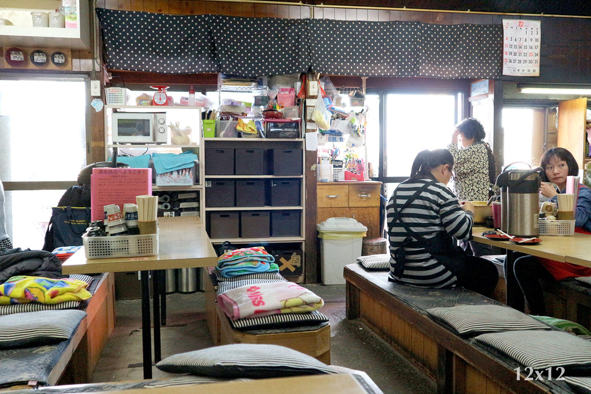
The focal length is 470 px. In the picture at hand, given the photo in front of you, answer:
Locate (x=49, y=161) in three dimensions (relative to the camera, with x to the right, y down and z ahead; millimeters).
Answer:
(-2393, -349, 4613)

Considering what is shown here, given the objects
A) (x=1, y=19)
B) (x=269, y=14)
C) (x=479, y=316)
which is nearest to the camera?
(x=479, y=316)

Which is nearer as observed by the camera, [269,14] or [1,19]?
[1,19]

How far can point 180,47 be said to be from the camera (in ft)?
14.7

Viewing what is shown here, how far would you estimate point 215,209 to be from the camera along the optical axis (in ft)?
15.0

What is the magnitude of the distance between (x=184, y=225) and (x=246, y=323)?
120 centimetres

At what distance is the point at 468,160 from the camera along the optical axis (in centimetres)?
413

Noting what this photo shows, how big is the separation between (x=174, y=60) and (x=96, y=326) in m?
2.67

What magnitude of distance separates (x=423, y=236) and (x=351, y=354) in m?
0.87

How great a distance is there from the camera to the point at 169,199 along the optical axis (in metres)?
4.47

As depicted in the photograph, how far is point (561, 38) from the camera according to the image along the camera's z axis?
5.25 m

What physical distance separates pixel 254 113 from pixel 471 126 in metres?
2.13

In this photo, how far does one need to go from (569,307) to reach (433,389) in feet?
3.01

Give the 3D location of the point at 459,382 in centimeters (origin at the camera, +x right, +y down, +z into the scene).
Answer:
(74, 84, 214)

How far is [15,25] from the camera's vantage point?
4473 millimetres

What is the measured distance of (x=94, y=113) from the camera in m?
4.49

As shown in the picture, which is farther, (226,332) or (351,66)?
(351,66)

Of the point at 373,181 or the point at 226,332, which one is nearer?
the point at 226,332

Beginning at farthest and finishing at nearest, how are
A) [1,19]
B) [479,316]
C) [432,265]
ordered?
[1,19]
[432,265]
[479,316]

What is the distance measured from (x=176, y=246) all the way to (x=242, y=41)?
292 centimetres

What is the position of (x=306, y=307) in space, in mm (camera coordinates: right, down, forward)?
(53, 519, 2229)

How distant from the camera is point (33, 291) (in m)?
2.19

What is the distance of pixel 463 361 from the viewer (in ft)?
6.91
